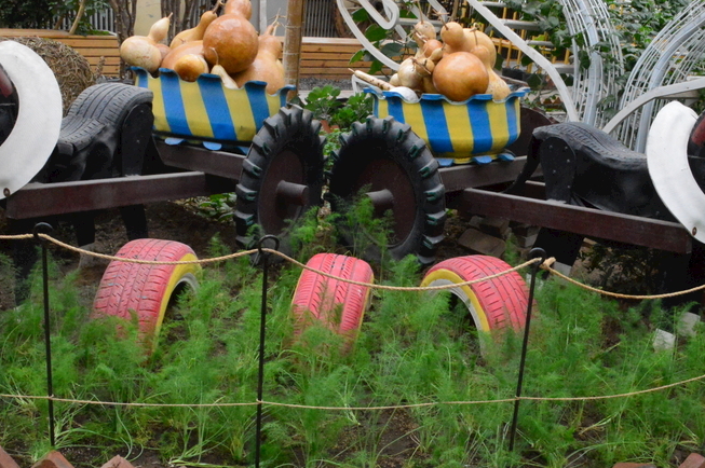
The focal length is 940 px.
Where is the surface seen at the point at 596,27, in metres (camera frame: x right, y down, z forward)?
(1.69, -1.43, 6.56)

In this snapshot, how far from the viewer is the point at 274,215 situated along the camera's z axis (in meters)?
4.73

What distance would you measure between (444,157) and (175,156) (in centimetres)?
141

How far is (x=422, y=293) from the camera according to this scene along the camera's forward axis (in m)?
3.89

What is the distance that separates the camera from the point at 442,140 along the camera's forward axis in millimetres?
4857

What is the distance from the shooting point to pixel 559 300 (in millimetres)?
4015

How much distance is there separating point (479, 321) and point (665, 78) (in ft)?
10.5

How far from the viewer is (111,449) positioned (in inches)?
125

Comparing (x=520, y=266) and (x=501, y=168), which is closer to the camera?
(x=520, y=266)

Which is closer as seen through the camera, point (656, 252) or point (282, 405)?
point (282, 405)

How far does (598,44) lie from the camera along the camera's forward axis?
6.39m

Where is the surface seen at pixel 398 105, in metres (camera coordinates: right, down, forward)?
(0.24, -0.67, 4.89)

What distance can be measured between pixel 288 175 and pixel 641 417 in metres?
2.16

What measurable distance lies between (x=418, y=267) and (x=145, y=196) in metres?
1.34

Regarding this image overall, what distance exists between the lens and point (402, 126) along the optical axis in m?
4.60

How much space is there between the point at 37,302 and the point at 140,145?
1124 millimetres

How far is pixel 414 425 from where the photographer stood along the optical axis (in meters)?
3.42

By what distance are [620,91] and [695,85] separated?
0.96m

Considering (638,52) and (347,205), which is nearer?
(347,205)

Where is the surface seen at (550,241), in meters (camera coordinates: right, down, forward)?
(0.99, 0.04, 4.71)

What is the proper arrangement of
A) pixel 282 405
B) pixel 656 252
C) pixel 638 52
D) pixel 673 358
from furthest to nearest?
pixel 638 52 → pixel 656 252 → pixel 673 358 → pixel 282 405

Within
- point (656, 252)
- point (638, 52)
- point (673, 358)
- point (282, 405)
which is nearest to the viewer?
point (282, 405)

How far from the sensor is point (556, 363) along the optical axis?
3516mm
